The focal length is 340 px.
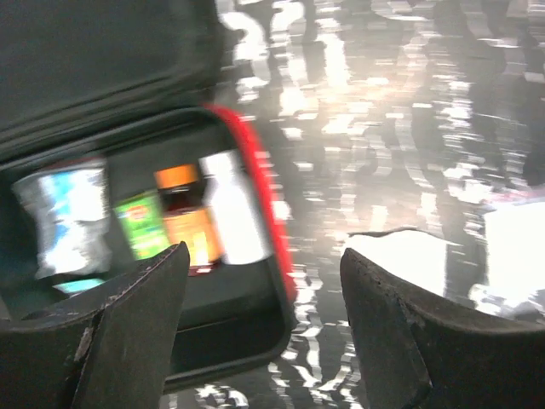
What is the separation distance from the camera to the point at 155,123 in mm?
266

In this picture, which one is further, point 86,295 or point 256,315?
point 256,315

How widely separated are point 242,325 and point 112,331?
0.277 m

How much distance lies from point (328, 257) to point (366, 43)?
0.208m

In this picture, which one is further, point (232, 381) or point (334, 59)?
point (232, 381)

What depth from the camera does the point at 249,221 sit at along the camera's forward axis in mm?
293

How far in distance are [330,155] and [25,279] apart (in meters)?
0.316

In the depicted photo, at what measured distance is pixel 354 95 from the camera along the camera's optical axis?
30.9 centimetres

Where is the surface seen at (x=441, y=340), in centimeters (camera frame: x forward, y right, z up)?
(6.0, 3.2, -2.4)

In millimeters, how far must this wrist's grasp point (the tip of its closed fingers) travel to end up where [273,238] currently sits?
120

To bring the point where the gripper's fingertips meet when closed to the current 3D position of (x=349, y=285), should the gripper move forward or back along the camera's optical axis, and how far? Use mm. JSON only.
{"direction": "back", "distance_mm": 23}

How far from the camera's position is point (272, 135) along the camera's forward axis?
0.321m

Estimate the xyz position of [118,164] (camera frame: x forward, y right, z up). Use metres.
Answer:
(0.326, -0.145, 0.042)

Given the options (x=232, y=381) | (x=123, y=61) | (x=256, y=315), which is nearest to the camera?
(x=123, y=61)

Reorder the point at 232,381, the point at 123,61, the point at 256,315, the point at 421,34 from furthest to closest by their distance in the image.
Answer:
the point at 232,381
the point at 256,315
the point at 421,34
the point at 123,61

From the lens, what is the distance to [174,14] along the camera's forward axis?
230 millimetres

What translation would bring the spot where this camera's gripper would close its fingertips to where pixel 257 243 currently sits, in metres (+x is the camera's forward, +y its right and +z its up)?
(0.147, -0.006, -0.013)

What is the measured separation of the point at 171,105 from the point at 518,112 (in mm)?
310

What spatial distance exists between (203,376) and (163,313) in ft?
0.702

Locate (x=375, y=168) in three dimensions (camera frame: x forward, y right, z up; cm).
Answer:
(32.5, 10.6, 3.7)

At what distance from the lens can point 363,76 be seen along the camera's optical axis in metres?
0.305

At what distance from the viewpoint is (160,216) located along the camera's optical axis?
32.1 cm

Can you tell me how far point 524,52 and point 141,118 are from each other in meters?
0.334

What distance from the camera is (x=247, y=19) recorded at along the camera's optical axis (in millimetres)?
298

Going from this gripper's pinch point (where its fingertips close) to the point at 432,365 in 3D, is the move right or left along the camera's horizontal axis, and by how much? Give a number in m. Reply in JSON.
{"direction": "right", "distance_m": 0.034}

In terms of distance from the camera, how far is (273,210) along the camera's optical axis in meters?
0.339
